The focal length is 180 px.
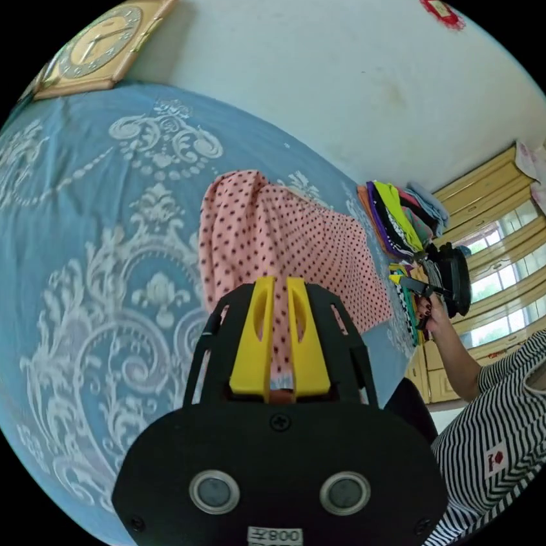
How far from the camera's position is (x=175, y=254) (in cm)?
27.6

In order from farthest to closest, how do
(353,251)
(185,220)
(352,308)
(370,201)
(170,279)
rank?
1. (370,201)
2. (353,251)
3. (352,308)
4. (185,220)
5. (170,279)

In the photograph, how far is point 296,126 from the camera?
79.5 centimetres

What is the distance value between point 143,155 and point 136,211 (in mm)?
166

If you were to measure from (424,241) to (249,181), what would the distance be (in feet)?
5.291

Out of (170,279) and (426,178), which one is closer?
(170,279)

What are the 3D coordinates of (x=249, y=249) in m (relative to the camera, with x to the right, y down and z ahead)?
(-0.045, -0.047, 0.350)

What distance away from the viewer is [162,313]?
22.9 centimetres

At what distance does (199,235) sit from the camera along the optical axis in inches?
12.23

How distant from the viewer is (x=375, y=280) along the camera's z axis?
661mm

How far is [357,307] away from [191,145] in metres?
0.662

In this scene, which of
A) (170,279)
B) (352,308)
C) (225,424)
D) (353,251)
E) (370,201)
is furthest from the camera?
(370,201)

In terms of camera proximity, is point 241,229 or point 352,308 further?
point 352,308

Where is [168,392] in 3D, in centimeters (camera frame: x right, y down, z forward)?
(-14.2, 15.6, 18.6)

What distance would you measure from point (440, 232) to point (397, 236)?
3.283ft

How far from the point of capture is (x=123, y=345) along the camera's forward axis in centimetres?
17.8

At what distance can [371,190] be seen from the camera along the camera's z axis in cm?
101.7

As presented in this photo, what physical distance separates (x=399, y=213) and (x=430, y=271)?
1.842ft

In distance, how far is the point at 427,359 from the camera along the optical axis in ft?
5.062

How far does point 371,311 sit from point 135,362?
0.656 metres

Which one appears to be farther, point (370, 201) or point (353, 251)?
point (370, 201)

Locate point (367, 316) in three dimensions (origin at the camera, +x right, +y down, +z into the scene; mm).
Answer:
(315, 140, 540)

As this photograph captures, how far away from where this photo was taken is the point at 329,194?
77.7 centimetres
